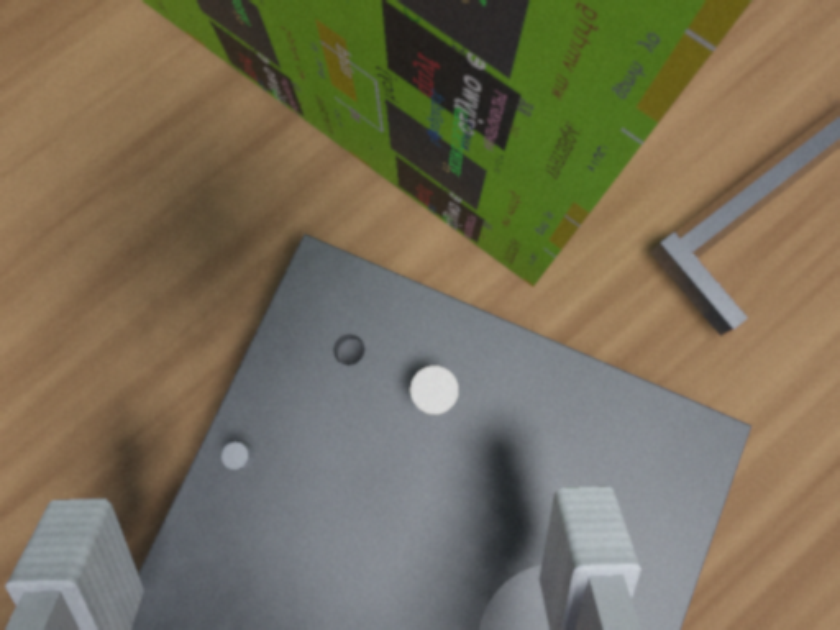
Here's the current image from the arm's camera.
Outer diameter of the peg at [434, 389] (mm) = 9
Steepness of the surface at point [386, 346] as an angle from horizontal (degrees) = 0
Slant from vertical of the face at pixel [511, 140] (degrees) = 0
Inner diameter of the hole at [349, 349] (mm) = 7
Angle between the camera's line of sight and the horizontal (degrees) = 80
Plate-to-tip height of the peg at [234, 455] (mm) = 7
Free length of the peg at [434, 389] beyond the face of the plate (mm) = 9
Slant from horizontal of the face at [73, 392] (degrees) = 0
